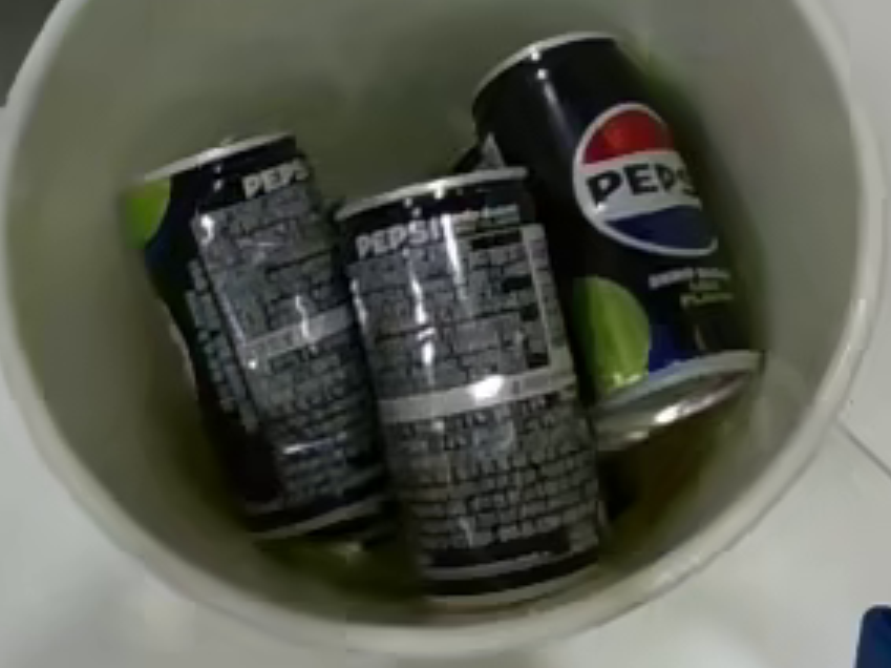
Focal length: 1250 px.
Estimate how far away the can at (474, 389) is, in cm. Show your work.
Physical size ≈ 5.1 cm
Opposite edges: (379, 412), (572, 366)
Size in pixels = √((572 - 379)² + (412 - 366)²) = 198 px
Depth = focal length · physical size / size in pixels = 1250 · 5.1 / 198 = 32.2 cm
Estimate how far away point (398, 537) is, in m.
0.332
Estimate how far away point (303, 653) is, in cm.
47.7
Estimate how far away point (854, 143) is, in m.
0.284
